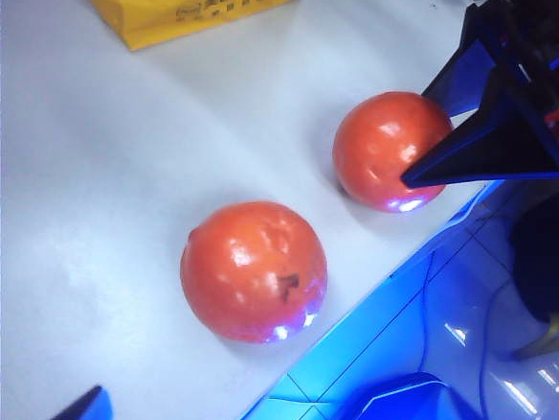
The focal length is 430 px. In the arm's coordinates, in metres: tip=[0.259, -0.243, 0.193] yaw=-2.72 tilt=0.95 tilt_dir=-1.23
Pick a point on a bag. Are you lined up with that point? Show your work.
Bag: pixel (147, 16)
Going straight down, the gripper lands at: (259, 410)
Offset right in the picture ~ -0.096 m
Offset up in the picture ~ 0.241 m
Picture right, in the arm's axes = (cos(yaw), sin(yaw)) = (cos(-2.72), sin(-2.72)) = (-0.912, -0.409)
Picture up, in the arm's axes = (-sin(yaw), cos(yaw)) = (0.409, -0.912)
Move = offset right * picture right + offset up * picture up = -0.096 * (-0.912, -0.409) + 0.241 * (0.409, -0.912) = (0.186, -0.181) m
Target = tip + move = (0.259, -0.243) + (0.186, -0.181) = (0.445, -0.424) m
Length of the move = sqrt(0.186**2 + (-0.181)**2) = 0.260 m
Lined up (within 0.02 m)? 0.260 >= 0.02, so no
